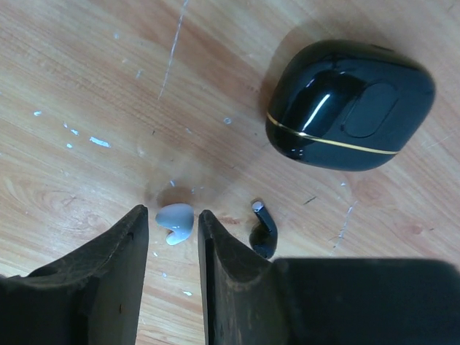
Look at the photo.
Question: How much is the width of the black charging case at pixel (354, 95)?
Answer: about 52 millimeters

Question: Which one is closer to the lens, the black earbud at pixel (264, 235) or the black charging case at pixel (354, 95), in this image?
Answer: the black charging case

